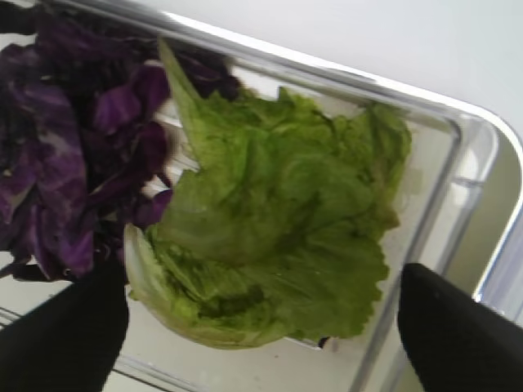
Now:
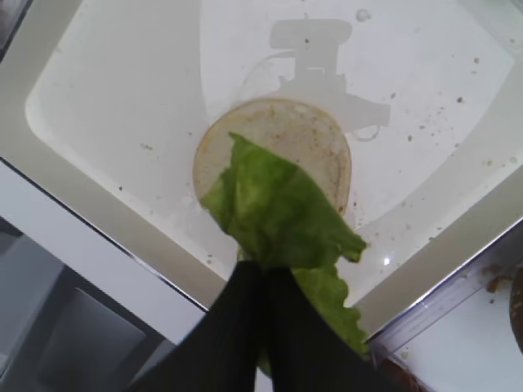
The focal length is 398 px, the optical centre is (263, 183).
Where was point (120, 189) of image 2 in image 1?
out of view
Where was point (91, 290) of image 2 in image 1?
out of view
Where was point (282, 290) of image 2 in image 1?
on the gripper
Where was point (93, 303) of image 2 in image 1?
out of view
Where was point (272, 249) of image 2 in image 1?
moved
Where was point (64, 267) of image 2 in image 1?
out of view
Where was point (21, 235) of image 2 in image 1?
out of view
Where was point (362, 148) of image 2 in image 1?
out of view
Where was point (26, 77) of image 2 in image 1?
out of view
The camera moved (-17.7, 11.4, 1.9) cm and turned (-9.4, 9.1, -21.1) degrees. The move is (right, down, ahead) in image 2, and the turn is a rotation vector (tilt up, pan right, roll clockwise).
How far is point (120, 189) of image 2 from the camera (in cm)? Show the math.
Match in image 1: out of view, so can't triangulate
Estimated depth ≈ 24.8 cm
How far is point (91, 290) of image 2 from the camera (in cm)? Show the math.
Match in image 1: out of view, so can't triangulate
Estimated depth ≈ 28.4 cm
